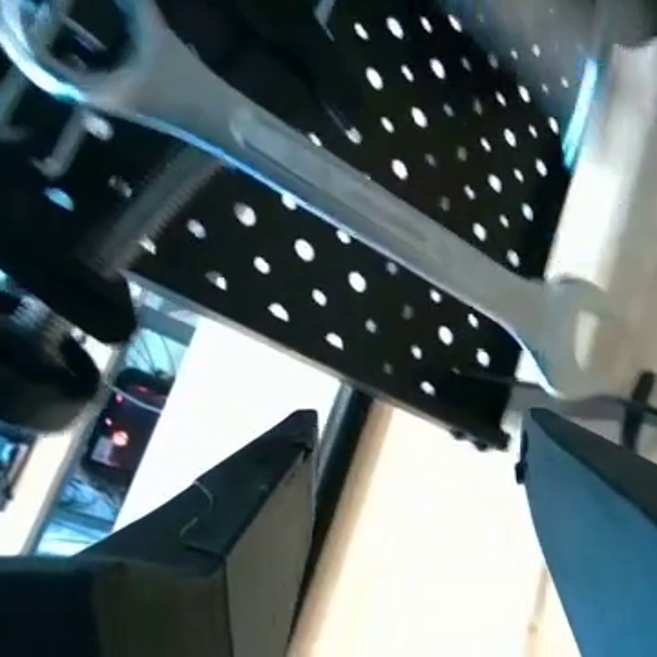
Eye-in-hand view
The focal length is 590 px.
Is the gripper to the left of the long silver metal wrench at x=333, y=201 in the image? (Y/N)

N

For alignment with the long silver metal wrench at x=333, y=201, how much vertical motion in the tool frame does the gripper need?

4.1 centimetres up relative to the gripper axis.

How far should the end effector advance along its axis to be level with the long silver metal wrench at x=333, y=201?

About 1.5 centimetres, forward only.

